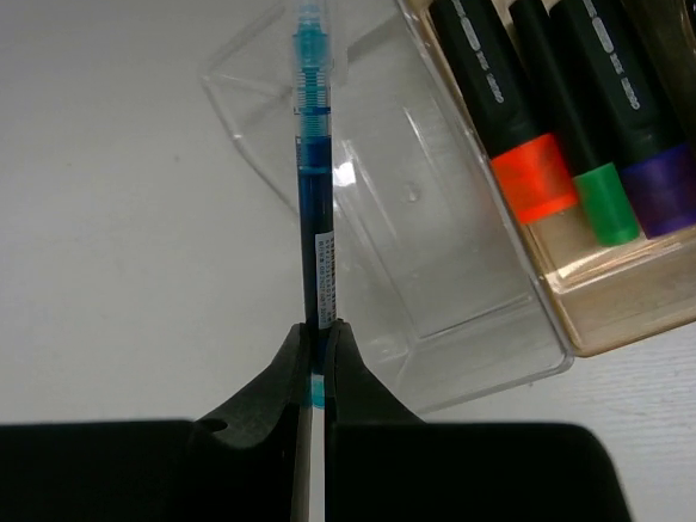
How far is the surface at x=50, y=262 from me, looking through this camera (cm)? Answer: 29.5 centimetres.
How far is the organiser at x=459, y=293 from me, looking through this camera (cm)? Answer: 23.5 centimetres.
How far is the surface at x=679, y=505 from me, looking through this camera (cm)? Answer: 23.0 centimetres.
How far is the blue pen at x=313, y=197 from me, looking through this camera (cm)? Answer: 11.8 centimetres.
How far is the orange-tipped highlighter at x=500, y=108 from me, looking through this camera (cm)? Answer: 19.9 centimetres.
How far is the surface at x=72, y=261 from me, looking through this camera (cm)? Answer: 29.0 centimetres.
